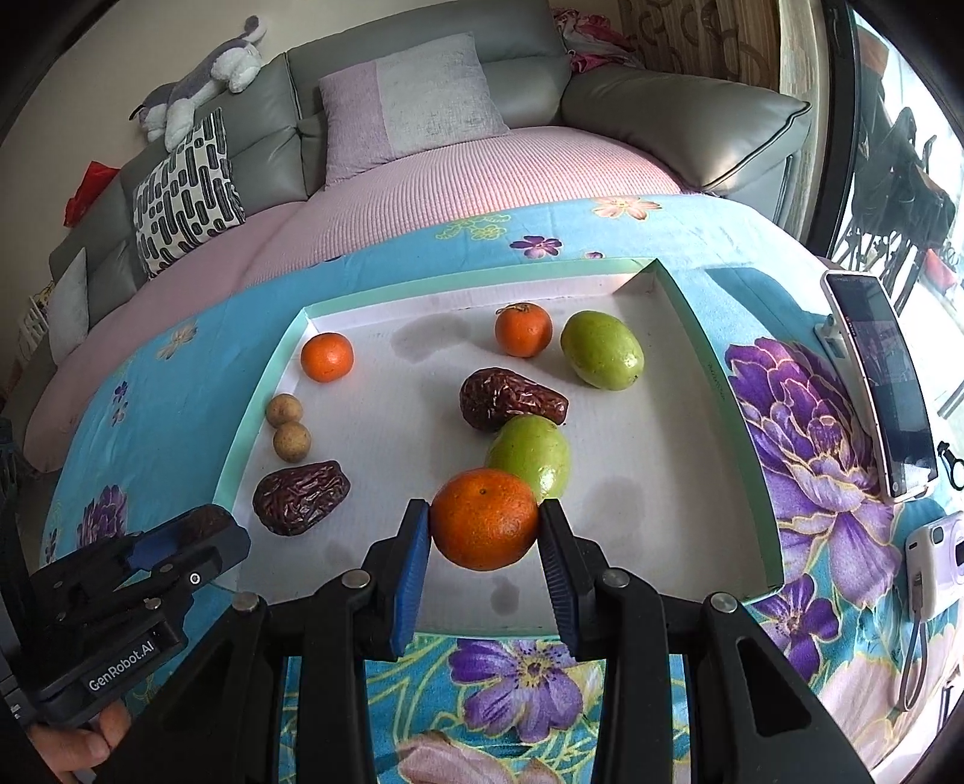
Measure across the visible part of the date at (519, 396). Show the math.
Real size ≈ 5.2 cm
Edges: (460, 403), (559, 393)
Size in the image = sqrt((559 - 460)^2 + (403 - 393)^2) = 100 px
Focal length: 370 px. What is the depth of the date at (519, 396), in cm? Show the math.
Distance from the camera = focal length * real size / size in the image = 370 * 5.2 / 100 = 19.2 cm
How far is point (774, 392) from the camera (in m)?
0.177
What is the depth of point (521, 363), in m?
0.231
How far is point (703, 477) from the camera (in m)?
0.163
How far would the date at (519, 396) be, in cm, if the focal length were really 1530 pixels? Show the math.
Distance from the camera = focal length * real size / size in the image = 1530 * 5.2 / 100 = 79.6 cm
